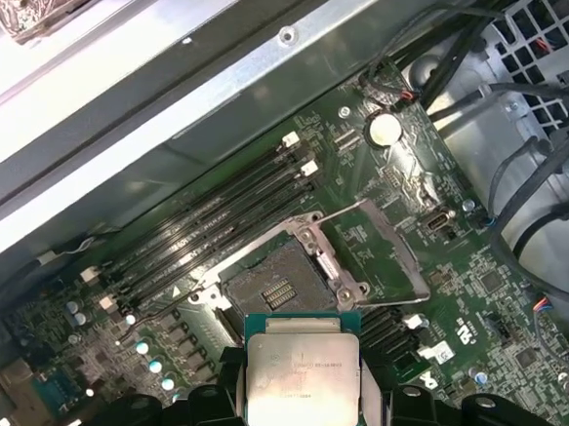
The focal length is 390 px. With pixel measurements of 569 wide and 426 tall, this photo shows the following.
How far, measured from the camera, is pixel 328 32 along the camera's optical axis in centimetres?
10.1

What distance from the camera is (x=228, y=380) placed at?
11.8 centimetres

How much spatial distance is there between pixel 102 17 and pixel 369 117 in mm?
198

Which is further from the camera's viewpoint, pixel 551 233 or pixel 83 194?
pixel 551 233

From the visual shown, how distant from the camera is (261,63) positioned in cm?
9.9

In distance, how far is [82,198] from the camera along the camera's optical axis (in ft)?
0.333

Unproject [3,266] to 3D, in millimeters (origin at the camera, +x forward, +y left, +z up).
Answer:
(169, 126, -24)

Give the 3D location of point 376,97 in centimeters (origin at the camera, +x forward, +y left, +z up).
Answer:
(24.9, -5.9, 7.4)

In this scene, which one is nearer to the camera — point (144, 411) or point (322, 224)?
point (144, 411)

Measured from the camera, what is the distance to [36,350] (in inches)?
9.58

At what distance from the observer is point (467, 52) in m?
0.254

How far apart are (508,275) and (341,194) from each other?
12.6 cm

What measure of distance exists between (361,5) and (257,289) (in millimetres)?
187

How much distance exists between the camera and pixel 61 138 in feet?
0.320

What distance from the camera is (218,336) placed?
25.3cm

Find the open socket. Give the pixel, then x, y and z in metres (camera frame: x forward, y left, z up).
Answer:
(279,290), at (0.251, 0.003, -0.050)

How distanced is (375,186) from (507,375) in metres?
0.158
